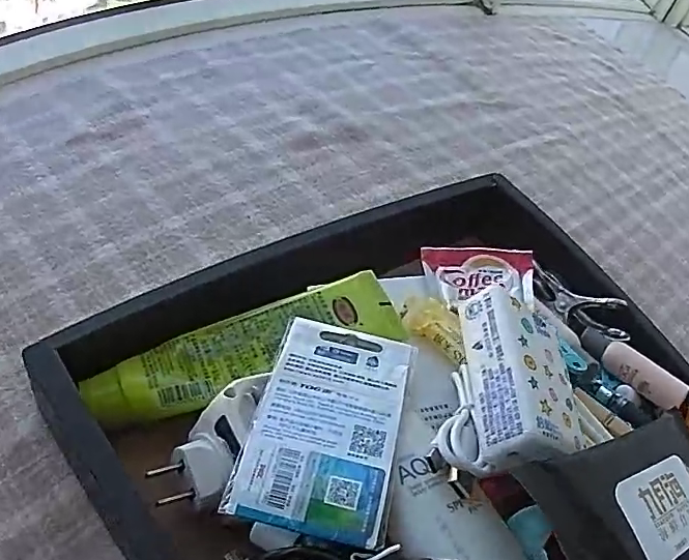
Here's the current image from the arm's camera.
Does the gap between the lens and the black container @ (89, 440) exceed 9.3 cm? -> Yes.
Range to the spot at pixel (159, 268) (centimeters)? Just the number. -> 35.4
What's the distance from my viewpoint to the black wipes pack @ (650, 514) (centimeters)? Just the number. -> 22.0
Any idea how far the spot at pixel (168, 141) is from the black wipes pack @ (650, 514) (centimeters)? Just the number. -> 38.1
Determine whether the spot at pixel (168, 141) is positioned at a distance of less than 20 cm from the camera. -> No.
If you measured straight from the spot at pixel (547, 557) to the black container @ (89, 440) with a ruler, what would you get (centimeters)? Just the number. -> 17.8
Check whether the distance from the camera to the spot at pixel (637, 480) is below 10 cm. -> No.
